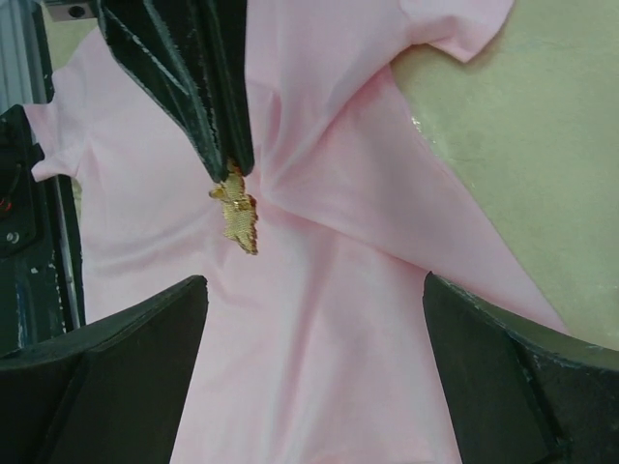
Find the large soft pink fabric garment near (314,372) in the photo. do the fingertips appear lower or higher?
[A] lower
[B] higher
B
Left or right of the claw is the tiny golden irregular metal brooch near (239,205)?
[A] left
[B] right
A
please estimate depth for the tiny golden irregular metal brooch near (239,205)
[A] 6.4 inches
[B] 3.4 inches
A
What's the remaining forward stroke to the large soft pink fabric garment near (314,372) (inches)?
1.1 inches
